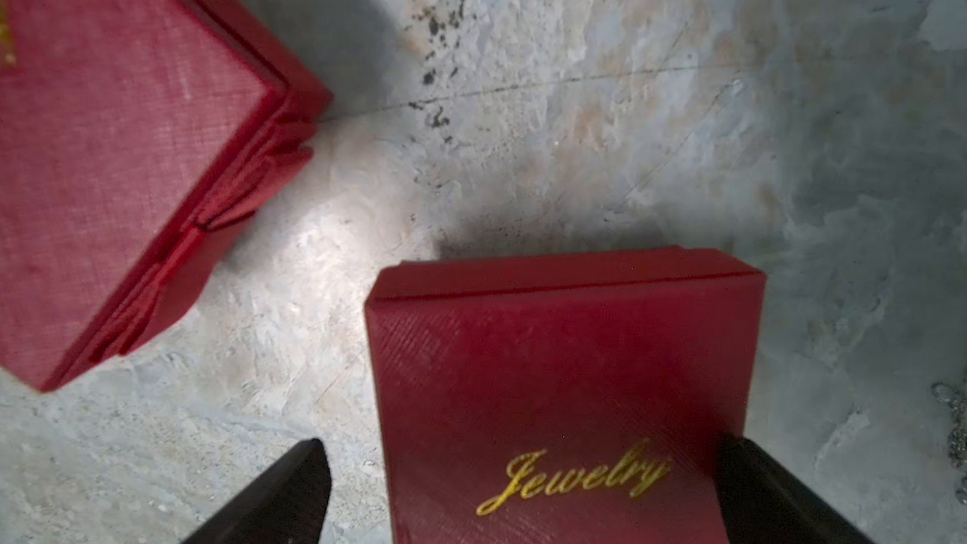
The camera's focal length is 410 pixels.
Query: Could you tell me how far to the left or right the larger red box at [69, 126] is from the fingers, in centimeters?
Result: left 8 cm
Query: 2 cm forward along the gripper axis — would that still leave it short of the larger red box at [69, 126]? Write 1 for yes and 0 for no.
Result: 0
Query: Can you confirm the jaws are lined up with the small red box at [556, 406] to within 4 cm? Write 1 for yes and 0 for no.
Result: 1
